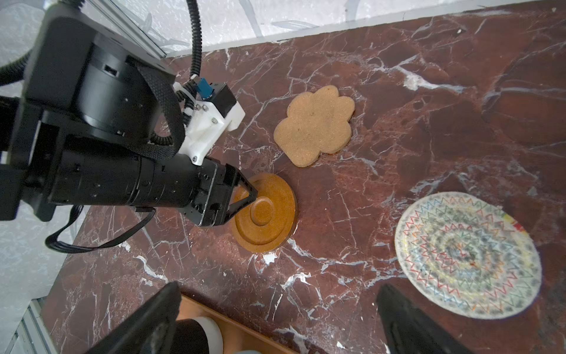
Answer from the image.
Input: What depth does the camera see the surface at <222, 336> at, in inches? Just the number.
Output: 10.7
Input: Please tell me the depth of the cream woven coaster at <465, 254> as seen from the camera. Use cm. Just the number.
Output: 18.9
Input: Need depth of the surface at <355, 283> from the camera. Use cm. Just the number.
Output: 22.6
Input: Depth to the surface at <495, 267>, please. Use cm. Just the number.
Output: 17.9
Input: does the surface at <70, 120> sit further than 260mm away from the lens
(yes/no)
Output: No.
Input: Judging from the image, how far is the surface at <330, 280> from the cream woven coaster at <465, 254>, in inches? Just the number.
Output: 5.3
